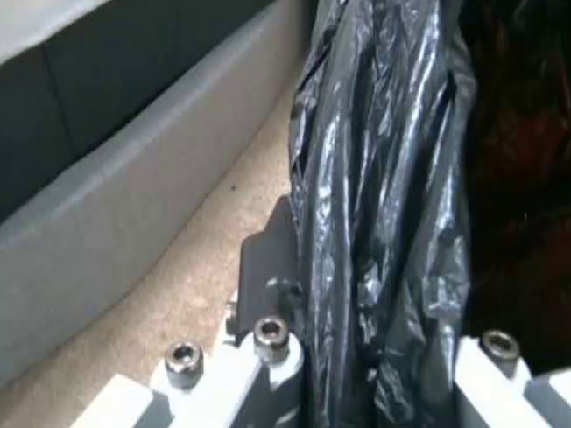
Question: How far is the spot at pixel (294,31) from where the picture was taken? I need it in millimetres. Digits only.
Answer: 1005

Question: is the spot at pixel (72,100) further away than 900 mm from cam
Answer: no

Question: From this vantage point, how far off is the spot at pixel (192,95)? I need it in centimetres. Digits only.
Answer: 67.5

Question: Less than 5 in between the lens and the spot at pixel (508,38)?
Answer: no

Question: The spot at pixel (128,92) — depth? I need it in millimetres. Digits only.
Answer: 587

